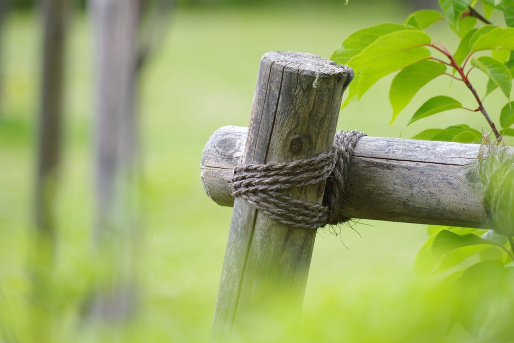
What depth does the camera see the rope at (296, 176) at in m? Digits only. 0.625
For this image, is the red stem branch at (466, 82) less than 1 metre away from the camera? Yes
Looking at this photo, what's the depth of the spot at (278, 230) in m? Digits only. 0.638
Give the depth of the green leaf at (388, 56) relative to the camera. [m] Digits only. 0.674
